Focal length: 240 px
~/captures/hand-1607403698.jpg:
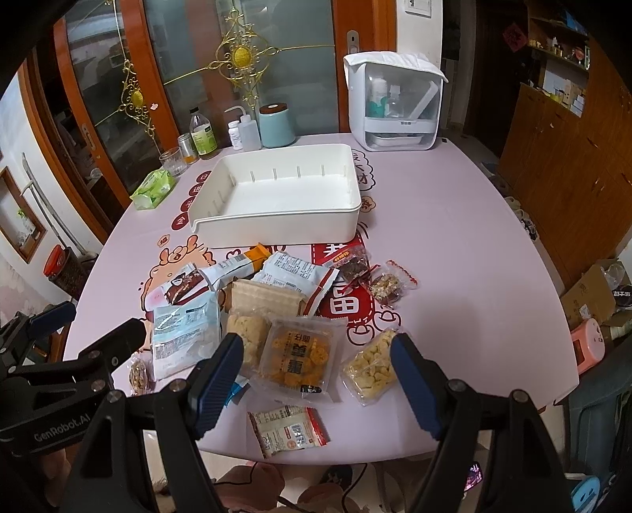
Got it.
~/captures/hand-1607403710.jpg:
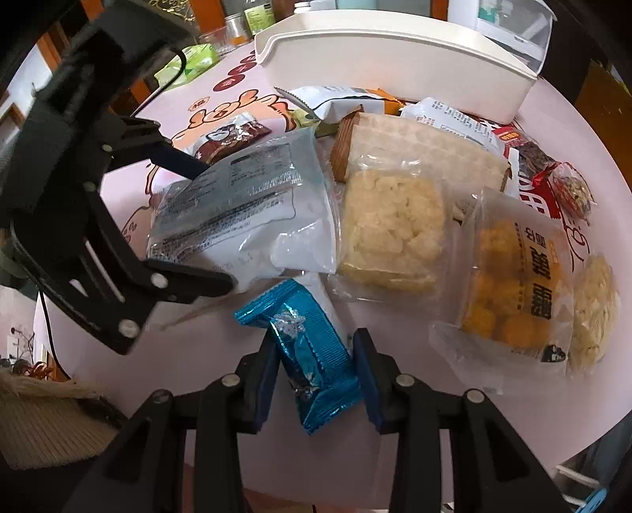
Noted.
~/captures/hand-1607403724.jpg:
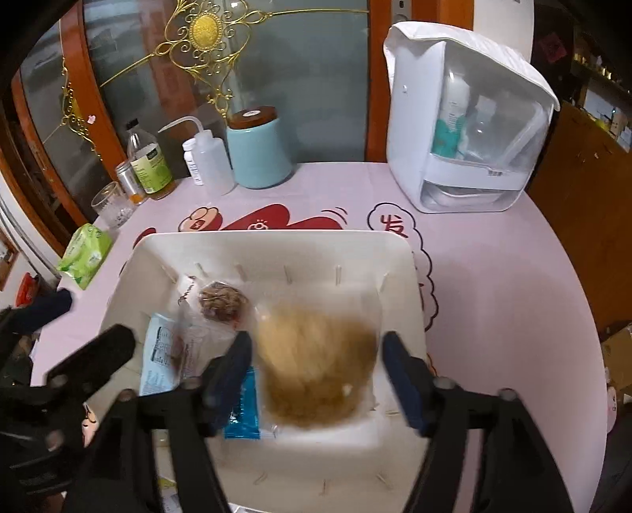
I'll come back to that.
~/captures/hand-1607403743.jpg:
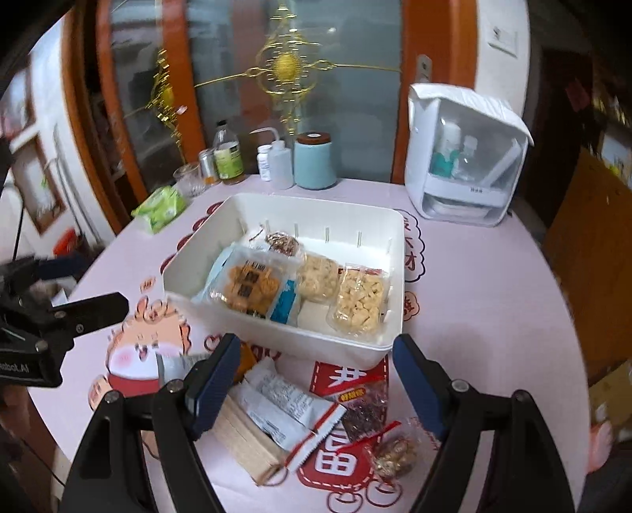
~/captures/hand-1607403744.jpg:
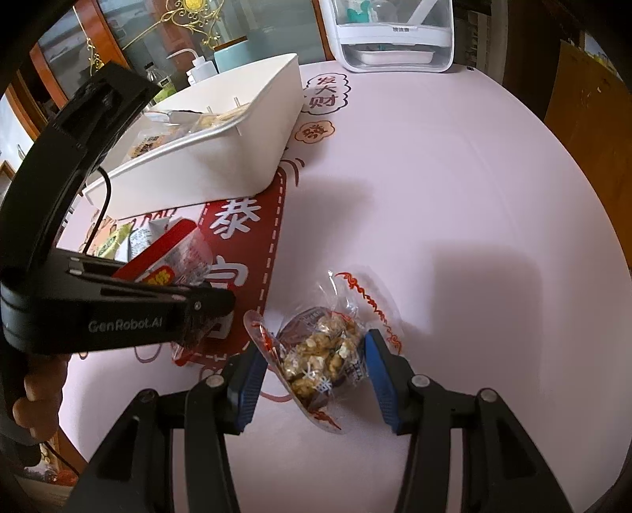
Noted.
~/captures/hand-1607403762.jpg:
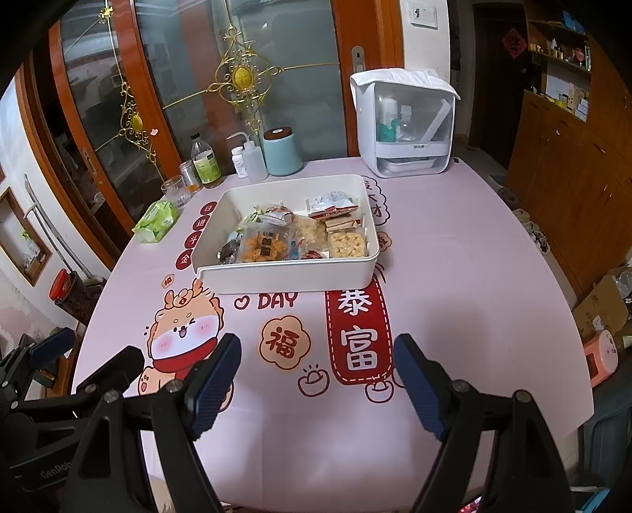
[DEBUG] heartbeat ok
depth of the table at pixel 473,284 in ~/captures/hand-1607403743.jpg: 35.8 centimetres
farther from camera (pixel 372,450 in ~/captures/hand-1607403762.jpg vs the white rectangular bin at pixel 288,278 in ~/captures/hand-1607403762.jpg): The white rectangular bin at pixel 288,278 in ~/captures/hand-1607403762.jpg
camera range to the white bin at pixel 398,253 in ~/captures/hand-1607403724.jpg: 21.8 centimetres
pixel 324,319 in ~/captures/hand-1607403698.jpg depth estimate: 31.3 centimetres
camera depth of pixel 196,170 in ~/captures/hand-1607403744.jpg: 18.0 centimetres
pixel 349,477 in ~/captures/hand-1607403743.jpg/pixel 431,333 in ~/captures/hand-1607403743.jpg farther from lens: Pixel 431,333 in ~/captures/hand-1607403743.jpg
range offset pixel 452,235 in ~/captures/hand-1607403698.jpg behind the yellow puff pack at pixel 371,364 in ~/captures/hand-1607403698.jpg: 14.7 centimetres
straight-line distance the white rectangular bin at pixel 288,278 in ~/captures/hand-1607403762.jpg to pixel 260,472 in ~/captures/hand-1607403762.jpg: 28.6 centimetres
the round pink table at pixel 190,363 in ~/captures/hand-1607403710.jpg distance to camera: 12.9 centimetres
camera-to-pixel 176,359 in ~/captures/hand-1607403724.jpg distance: 20.7 centimetres
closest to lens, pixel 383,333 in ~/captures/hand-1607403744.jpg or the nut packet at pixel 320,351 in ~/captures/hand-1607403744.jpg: The nut packet at pixel 320,351 in ~/captures/hand-1607403744.jpg
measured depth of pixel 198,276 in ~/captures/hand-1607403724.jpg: 29.5 centimetres
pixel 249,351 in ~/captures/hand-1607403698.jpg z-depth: 29.2 centimetres
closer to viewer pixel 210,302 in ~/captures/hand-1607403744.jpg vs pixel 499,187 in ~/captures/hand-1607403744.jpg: Pixel 210,302 in ~/captures/hand-1607403744.jpg
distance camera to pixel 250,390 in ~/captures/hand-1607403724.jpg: 19.9 centimetres
